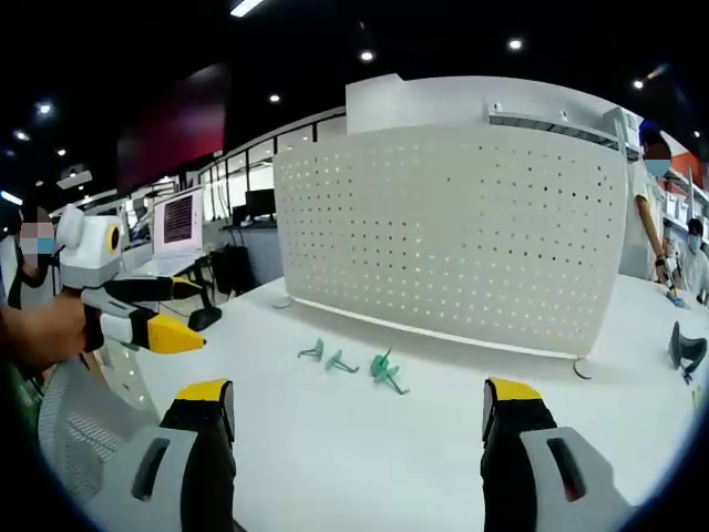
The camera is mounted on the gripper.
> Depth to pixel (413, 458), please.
~7.6 in
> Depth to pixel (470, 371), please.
~12.4 in
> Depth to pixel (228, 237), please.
~102.1 in
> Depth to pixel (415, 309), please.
~16.6 in
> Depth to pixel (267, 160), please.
~167.3 in
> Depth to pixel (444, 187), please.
~12.9 in
